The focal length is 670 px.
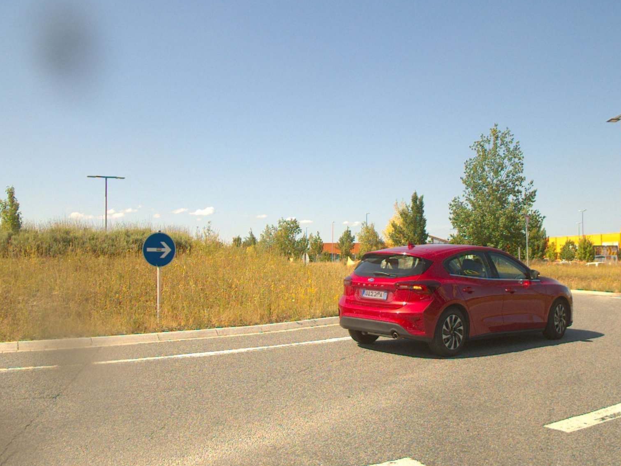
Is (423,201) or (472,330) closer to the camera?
(472,330)

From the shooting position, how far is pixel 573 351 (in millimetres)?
9159

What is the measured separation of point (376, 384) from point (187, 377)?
2147 mm

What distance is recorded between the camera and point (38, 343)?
9.50 metres

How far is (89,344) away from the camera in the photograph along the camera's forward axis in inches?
383

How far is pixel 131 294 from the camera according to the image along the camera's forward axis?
13142 mm

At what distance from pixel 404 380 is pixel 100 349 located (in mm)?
4476

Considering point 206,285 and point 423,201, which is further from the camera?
point 423,201

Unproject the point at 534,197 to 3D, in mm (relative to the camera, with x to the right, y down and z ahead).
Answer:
(17634, -2629, 52362)

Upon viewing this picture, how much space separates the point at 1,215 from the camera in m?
19.7

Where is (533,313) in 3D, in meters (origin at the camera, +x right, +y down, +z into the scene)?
(3.36, 1.16, 10.03)

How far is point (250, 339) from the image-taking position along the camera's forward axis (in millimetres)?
10359

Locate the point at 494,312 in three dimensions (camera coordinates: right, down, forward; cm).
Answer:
(261, 107, 946)

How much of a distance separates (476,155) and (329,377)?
4778 cm

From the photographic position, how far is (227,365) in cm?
823

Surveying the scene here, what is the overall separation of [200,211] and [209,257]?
6.81 m

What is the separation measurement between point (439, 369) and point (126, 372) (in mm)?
3682

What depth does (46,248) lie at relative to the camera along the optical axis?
16.4 meters

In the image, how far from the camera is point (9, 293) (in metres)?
13.1

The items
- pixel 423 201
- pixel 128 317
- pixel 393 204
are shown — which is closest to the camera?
pixel 128 317

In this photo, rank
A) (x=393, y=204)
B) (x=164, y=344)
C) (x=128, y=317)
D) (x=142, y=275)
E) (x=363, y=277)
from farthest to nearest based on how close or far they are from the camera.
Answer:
(x=393, y=204), (x=142, y=275), (x=128, y=317), (x=164, y=344), (x=363, y=277)

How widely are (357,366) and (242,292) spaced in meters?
6.69

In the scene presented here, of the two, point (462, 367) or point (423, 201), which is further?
point (423, 201)
